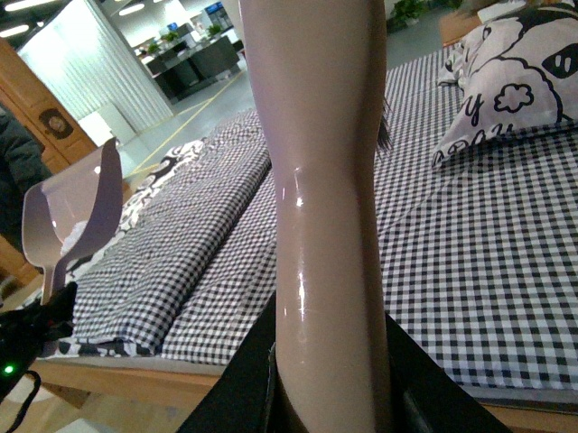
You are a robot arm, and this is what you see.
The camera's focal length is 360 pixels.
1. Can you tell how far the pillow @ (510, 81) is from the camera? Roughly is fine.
It's 0.75 m away.
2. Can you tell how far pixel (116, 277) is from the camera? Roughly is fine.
It's 1.12 m away.
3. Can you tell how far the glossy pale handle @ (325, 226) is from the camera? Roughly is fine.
It's 0.07 m away.
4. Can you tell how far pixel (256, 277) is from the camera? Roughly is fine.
It's 0.89 m away.
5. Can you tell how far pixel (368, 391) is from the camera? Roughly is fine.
It's 0.07 m away.
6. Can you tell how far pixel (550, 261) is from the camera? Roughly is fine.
It's 0.56 m away.
